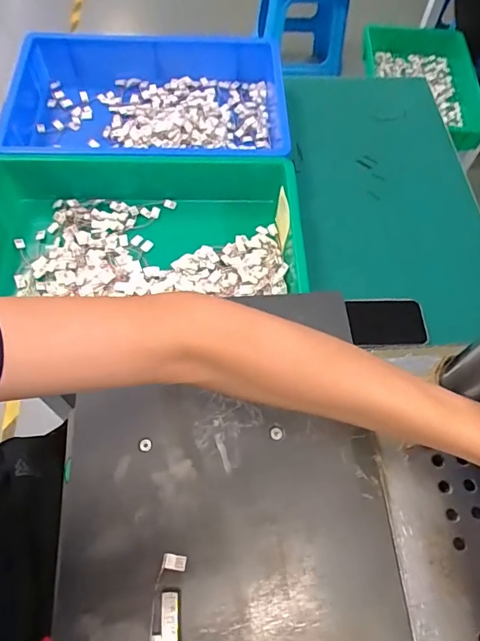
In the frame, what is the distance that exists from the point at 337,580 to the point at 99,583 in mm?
207

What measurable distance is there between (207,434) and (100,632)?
0.611ft

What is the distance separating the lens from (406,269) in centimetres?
91.3

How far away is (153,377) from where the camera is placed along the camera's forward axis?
1.011ft

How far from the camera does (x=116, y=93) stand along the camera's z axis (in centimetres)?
83.0

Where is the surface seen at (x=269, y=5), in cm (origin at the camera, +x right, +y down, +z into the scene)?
(10.7, -114.3, 167.9)

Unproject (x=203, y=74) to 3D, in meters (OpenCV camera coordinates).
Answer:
(-0.067, -0.442, 0.828)

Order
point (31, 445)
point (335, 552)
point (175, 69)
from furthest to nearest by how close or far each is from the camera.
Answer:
point (175, 69)
point (31, 445)
point (335, 552)

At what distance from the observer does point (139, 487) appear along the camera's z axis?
0.422 m

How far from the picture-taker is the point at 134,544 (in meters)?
0.399

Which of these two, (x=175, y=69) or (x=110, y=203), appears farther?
(x=175, y=69)

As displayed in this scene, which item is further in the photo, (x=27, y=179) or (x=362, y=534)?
(x=27, y=179)

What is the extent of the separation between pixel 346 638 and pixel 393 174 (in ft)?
2.263

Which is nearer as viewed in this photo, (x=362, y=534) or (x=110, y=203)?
(x=362, y=534)

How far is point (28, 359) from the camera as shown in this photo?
251 millimetres

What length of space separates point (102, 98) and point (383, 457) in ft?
2.413

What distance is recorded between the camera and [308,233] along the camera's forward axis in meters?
0.859

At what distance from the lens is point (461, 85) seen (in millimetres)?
1309

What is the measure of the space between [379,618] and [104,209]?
61.3cm

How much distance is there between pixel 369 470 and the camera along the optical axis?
43.5 cm

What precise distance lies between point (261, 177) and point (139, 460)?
44.3 centimetres

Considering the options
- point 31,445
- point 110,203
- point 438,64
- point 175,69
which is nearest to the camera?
point 31,445

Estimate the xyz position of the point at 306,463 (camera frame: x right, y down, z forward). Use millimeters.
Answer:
(65, 140, 438)
